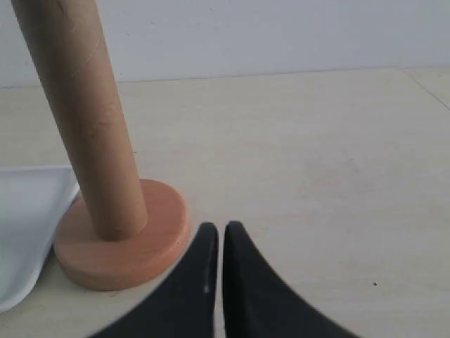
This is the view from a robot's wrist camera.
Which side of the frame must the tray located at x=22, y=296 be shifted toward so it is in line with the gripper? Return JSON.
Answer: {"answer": "right"}
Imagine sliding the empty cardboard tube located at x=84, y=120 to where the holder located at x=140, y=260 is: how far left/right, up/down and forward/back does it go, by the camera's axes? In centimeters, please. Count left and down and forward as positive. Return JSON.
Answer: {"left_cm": -2.7, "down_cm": 11.3, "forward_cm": 5.1}
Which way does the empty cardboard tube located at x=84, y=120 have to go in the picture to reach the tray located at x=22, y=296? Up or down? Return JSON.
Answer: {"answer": "down"}
